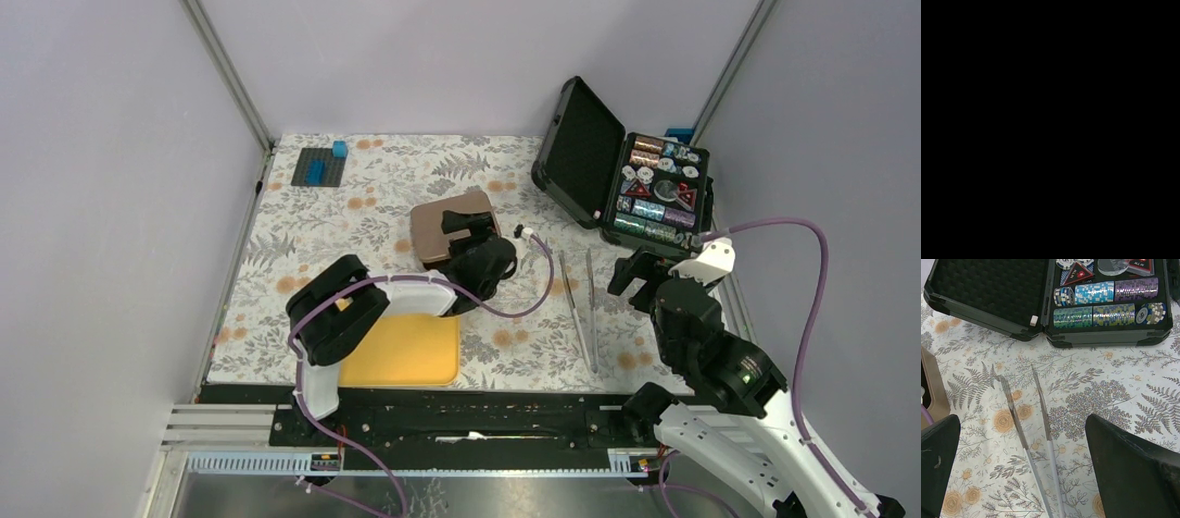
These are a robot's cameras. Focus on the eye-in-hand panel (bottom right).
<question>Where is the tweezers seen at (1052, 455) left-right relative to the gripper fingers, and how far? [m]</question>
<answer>Right: 0.049 m.</answer>
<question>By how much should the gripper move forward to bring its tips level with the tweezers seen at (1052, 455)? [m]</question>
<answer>0.087 m.</answer>
